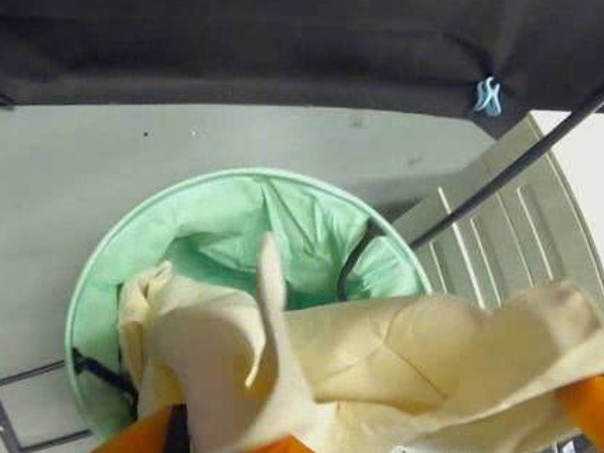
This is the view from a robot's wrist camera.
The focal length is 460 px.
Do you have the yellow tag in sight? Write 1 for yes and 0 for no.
0

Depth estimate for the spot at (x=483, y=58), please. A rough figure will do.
approximately 42 in

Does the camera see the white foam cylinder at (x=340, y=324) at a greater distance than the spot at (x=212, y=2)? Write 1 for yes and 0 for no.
This photo doesn't show any white foam cylinder.

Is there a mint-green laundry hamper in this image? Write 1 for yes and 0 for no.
1

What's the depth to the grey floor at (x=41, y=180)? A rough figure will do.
approximately 37 in

